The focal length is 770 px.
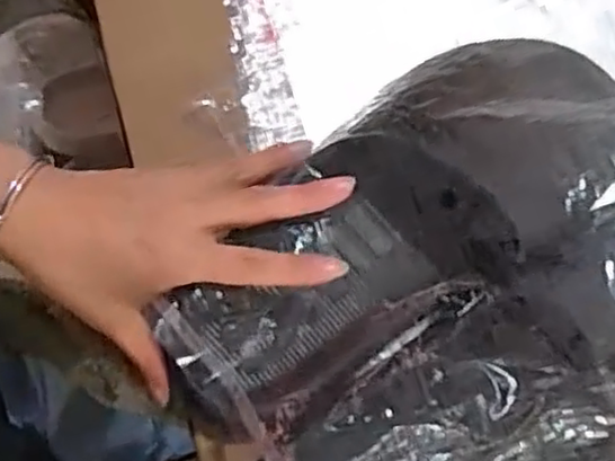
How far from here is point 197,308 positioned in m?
0.37

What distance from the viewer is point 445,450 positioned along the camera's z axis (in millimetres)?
329

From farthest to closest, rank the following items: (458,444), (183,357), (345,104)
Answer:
(345,104)
(183,357)
(458,444)

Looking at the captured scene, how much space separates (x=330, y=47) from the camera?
17.32 inches

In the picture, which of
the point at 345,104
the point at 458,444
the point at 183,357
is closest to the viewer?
the point at 458,444

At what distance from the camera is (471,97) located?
392 millimetres

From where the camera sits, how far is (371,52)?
0.44m

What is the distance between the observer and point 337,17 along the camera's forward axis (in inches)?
17.52

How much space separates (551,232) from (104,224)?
0.20 metres

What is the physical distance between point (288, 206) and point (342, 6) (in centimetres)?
14.2

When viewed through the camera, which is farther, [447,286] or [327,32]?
[327,32]

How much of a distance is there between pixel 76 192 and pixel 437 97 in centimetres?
18.5

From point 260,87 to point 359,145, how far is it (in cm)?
7.5

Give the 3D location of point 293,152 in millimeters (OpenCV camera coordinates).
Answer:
(-8, -41, 404)

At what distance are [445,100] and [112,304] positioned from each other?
191 millimetres

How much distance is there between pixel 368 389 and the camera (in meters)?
0.33

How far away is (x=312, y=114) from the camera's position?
428mm

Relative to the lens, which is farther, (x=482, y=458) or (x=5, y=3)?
(x=5, y=3)

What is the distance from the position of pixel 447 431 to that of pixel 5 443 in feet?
0.90

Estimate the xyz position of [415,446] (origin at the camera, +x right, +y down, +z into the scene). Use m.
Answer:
(0.041, 0.085, 0.327)

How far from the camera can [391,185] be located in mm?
381

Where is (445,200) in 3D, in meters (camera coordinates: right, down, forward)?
(0.062, -0.015, 0.367)

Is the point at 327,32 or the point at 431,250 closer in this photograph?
the point at 431,250
